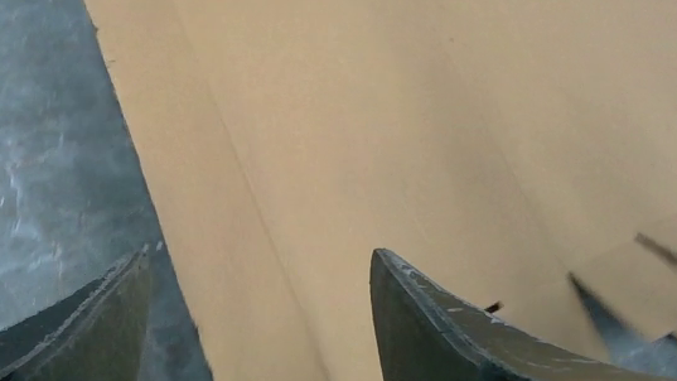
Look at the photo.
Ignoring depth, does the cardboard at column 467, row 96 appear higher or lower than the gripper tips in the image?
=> higher
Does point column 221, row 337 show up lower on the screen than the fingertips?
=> yes
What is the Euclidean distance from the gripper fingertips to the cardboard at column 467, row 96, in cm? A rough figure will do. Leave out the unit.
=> 26
